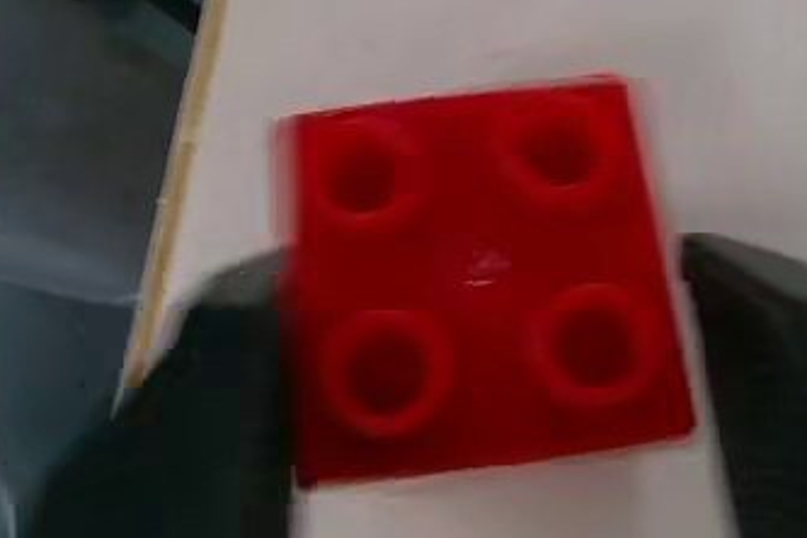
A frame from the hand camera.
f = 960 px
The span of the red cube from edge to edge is 3.6 centimetres.
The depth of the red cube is 8.9 centimetres.
